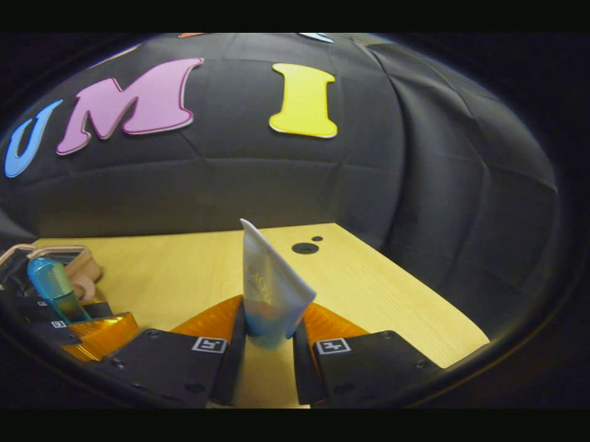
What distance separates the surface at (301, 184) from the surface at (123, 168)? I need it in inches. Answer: Approximately 17.1 in.
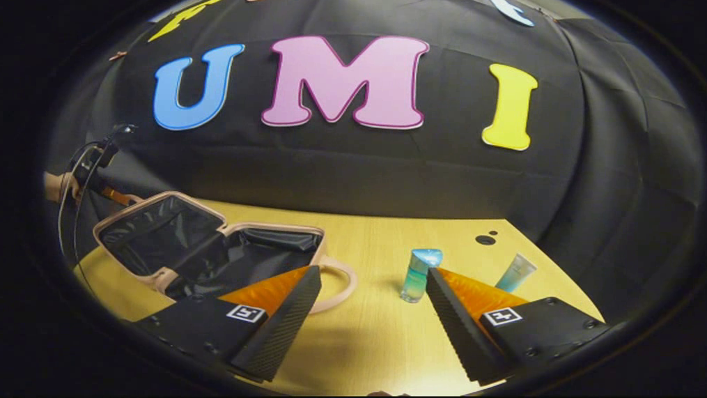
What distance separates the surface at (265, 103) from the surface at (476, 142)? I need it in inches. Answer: Approximately 20.7 in.
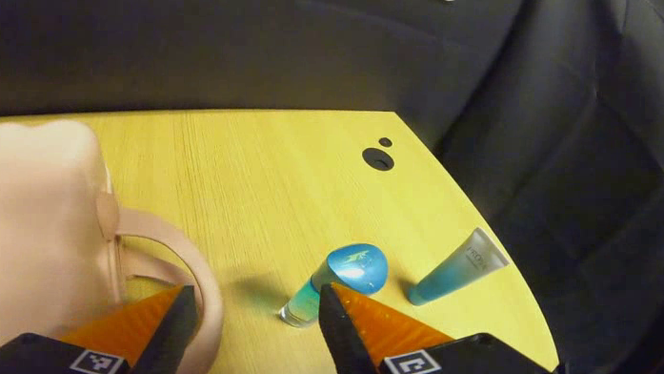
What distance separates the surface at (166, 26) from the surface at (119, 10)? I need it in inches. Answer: Approximately 2.4 in.
